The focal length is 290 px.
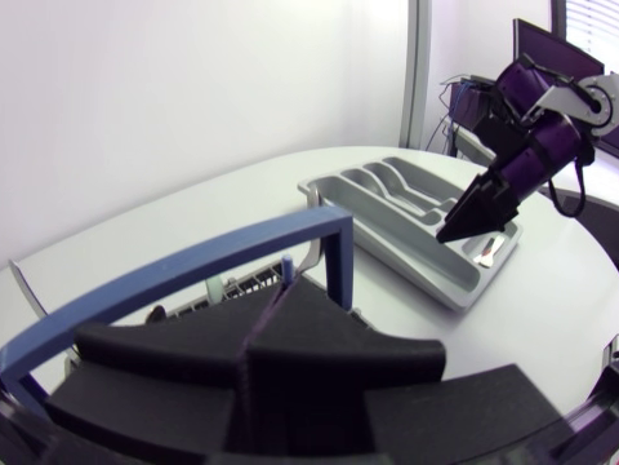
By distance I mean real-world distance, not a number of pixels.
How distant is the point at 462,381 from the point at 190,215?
577 millimetres

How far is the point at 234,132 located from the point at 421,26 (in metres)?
0.64

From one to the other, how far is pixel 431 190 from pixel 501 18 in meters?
1.78

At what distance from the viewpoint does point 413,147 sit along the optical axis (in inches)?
35.70

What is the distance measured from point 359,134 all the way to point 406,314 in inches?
33.86

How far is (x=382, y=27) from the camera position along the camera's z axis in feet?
2.93

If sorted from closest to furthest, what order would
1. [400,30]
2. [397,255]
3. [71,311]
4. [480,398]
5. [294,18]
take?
[480,398] < [71,311] < [397,255] < [294,18] < [400,30]

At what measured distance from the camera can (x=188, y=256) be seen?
0.12 m

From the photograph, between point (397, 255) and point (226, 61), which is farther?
point (226, 61)

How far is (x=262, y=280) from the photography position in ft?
0.82

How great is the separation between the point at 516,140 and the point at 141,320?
0.49m

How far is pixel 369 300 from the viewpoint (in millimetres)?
380

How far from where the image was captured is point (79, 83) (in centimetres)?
38.0

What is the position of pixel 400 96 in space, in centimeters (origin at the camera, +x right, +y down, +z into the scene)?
(41.2, -59.9, 116.0)

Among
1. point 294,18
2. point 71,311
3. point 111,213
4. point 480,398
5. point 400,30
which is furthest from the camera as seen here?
point 400,30

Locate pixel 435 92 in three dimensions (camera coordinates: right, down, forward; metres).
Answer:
(0.666, -0.717, 1.301)

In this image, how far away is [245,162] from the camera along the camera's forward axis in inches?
30.25

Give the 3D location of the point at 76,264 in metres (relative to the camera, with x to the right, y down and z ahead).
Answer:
(-0.424, 0.068, 0.410)

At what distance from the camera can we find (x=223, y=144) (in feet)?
2.28

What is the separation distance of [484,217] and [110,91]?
26.03 inches

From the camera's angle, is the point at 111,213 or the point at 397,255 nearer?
the point at 397,255

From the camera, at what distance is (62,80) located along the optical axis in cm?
34.9

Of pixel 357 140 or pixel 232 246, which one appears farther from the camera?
pixel 357 140
